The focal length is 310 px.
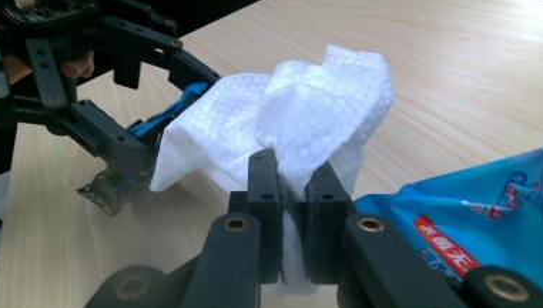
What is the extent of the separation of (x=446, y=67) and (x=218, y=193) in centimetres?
24.6

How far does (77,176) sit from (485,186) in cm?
34.3

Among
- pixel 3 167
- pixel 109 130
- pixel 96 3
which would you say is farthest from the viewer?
pixel 3 167

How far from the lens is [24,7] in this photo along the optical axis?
0.156 meters

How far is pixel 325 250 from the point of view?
7.7 cm

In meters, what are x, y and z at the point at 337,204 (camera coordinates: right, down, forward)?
(0.016, 0.012, 0.075)

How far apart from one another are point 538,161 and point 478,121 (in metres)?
0.137

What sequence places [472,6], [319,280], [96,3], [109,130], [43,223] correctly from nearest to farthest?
[319,280], [109,130], [96,3], [43,223], [472,6]

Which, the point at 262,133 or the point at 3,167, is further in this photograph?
the point at 3,167

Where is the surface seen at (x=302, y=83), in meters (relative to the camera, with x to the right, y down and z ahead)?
(0.010, -0.023, 0.100)

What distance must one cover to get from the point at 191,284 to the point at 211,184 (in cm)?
21.2

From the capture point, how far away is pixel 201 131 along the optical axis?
114 millimetres

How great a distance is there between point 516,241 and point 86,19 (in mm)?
240

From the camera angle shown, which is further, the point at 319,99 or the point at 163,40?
the point at 163,40

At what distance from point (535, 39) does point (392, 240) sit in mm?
352

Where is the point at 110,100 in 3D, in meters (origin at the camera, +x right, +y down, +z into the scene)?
(-0.223, -0.074, 0.418)

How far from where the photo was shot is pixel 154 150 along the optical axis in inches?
6.20

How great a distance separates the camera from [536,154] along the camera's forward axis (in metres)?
0.126

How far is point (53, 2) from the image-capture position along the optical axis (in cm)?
16.6

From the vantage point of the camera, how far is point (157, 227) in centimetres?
24.1

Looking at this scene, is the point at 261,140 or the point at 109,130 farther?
the point at 109,130

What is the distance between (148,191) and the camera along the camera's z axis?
271mm

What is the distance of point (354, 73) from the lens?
11.4 cm
